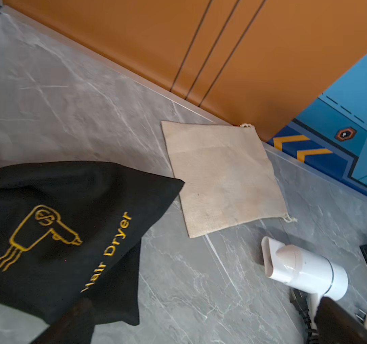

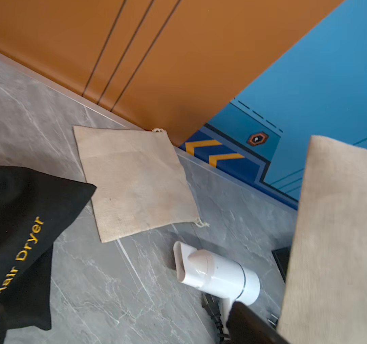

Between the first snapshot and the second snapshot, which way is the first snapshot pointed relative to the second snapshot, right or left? left
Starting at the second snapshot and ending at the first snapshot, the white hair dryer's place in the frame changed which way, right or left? right
